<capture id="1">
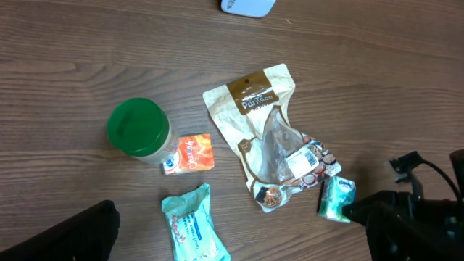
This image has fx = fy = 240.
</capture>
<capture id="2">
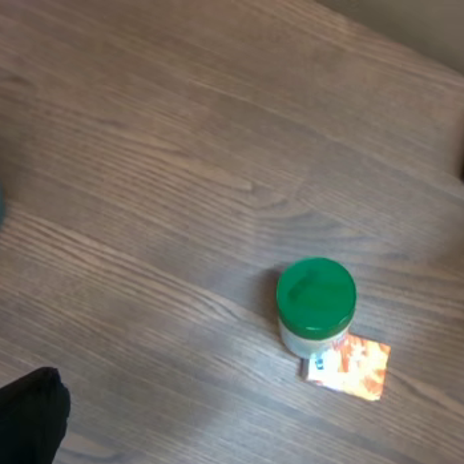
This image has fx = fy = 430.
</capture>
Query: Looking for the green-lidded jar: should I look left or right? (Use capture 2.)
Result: right
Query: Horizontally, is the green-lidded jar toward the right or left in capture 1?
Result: left
